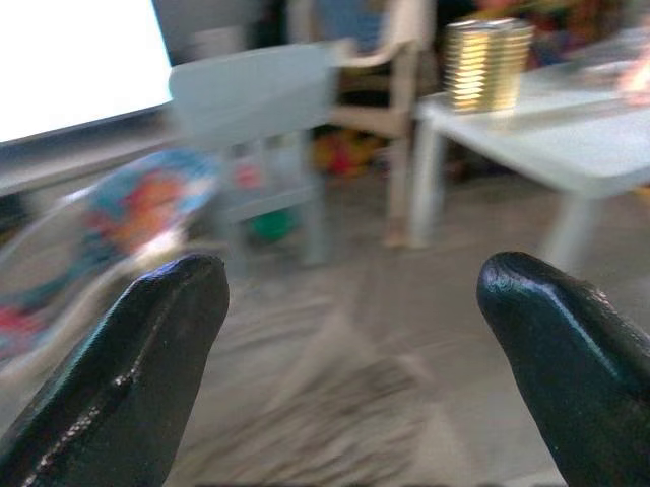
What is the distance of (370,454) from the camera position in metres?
0.852

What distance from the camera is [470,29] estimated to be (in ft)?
2.831

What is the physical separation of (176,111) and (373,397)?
745mm

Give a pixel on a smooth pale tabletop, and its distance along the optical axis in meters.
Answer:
(580,138), 0.844 meters

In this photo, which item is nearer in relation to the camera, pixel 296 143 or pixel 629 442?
pixel 629 442

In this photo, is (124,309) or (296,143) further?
(296,143)

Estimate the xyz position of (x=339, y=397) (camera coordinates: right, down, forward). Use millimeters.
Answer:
(27, 356, 949)

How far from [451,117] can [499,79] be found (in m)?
0.124

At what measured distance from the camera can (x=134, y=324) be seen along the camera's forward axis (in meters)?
0.068

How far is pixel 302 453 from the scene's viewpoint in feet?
2.835

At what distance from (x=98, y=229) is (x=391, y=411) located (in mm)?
825

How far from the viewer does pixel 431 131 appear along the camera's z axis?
1033 mm

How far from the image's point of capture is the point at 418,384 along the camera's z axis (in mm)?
951

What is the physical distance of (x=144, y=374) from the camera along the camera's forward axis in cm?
6.4

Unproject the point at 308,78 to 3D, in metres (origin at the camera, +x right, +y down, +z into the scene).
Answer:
(-0.043, -0.357, 0.901)

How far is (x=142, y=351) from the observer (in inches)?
2.51

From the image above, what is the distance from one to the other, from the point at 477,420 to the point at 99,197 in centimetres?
102.5
